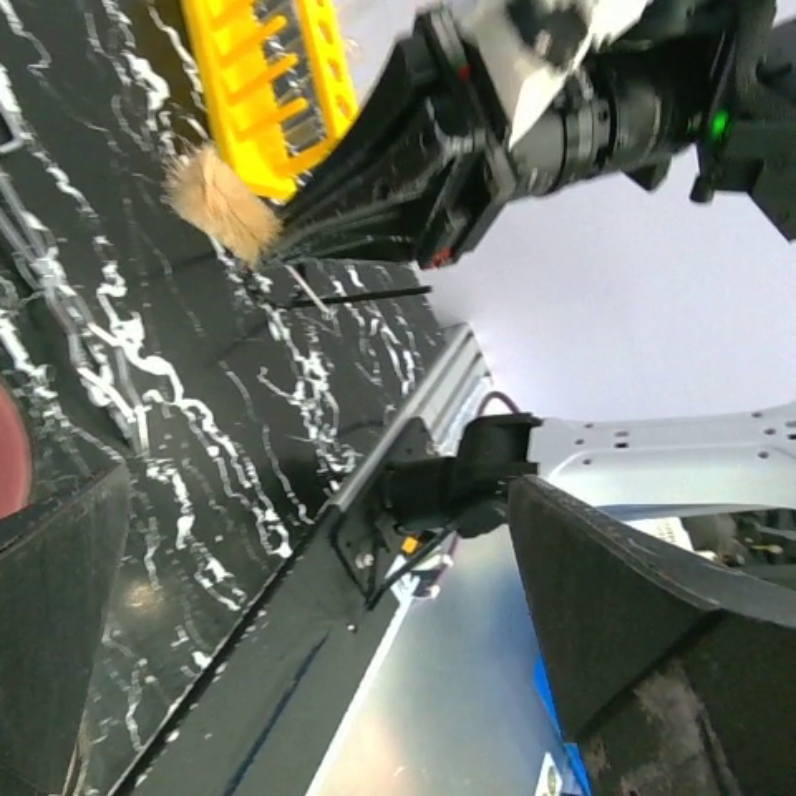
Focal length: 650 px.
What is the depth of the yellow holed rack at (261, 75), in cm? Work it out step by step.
Actual size ~ 11.5 cm
Edge pixels: (208, 107), (349, 74)
Size in the image = sqrt((349 - 208)**2 + (107 - 74)**2) = 145 px
Depth = focal length * actual size / size in the image = 650 * 11.5 / 145 = 51.6 cm
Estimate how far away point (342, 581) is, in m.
0.525
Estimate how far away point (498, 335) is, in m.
0.827
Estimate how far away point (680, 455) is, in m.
0.446
